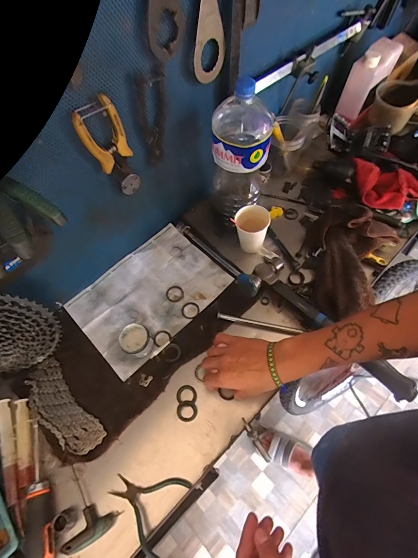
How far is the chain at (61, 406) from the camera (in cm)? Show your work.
Edge pixels: (31, 368), (90, 451)
Physical span parallel to the image plane ≈ 18.1 cm
Span in pixels = √((90 - 31)² + (451 - 368)²) = 102 px
Focal length ≈ 300 px
Depth = focal length · physical span / span in pixels = 300 · 18.1 / 102 = 53.2 cm
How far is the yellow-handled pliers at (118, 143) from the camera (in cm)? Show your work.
Edge pixels: (88, 103), (133, 194)
Physical span parallel to the image plane ≈ 15.7 cm
Span in pixels = √((133 - 88)² + (194 - 103)²) = 102 px
Depth = focal length · physical span / span in pixels = 300 · 15.7 / 102 = 46.2 cm
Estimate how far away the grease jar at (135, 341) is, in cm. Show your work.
Edge pixels: (118, 340), (152, 340)
Physical span parallel to the image plane ≈ 6.5 cm
Span in pixels = 152 - 118 = 34 px
Depth = focal length · physical span / span in pixels = 300 · 6.5 / 34 = 57.4 cm
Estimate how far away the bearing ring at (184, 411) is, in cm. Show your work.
Edge pixels: (186, 400), (186, 422)
Physical span parallel to the image plane ≈ 3.9 cm
Span in pixels = 422 - 400 = 22 px
Depth = focal length · physical span / span in pixels = 300 · 3.9 / 22 = 53.2 cm
